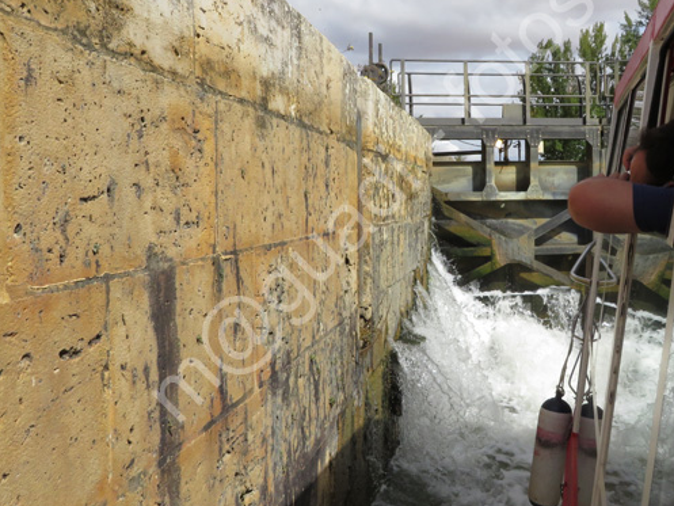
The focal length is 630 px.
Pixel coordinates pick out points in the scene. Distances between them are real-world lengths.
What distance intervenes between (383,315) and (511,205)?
6550 mm

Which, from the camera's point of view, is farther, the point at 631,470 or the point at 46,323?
the point at 631,470

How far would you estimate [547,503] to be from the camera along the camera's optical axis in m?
3.56

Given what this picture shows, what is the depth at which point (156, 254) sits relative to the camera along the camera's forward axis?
175 cm

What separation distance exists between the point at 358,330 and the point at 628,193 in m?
2.68

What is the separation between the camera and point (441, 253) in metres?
10.5

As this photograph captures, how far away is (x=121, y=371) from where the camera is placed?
63.8 inches

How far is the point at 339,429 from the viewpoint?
12.0 feet

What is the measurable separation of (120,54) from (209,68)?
1.52 ft

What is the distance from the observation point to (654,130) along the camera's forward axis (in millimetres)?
1814

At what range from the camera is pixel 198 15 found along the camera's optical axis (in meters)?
1.96

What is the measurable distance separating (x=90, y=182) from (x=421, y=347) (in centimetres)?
488

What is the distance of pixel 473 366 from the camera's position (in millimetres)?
6917

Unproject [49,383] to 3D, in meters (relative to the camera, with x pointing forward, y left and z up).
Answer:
(1.38, 0.61, -0.27)

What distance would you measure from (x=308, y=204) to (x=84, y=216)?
1.66 metres

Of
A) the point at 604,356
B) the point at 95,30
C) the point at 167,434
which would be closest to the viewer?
the point at 95,30

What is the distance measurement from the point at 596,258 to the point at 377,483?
7.59 ft

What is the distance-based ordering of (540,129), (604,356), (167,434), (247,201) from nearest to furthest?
(167,434) < (247,201) < (604,356) < (540,129)

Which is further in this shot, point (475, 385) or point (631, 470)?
point (475, 385)

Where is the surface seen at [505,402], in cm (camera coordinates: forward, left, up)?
(665, -179, -158)

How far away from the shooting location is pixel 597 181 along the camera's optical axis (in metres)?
1.73

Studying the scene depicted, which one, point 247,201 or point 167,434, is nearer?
point 167,434

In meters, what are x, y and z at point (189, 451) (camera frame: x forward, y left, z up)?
(1.97, 0.45, -0.60)
